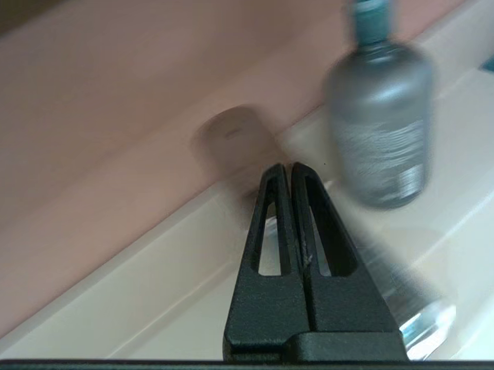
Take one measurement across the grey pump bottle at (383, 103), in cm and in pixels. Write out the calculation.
Real size ≈ 7.2 cm
Edges: (325, 101), (431, 105)
Size in pixels = √((431 − 325)² + (105 − 101)²) = 106 px
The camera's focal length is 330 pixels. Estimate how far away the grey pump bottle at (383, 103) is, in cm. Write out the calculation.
Depth = focal length × real size / size in pixels = 330 × 7.2 / 106 = 22.4 cm
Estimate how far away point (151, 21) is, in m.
0.208
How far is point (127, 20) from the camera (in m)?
0.201
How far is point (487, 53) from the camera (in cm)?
37.1
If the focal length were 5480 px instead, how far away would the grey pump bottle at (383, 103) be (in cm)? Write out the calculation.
Depth = focal length × real size / size in pixels = 5480 × 7.2 / 106 = 372.2 cm
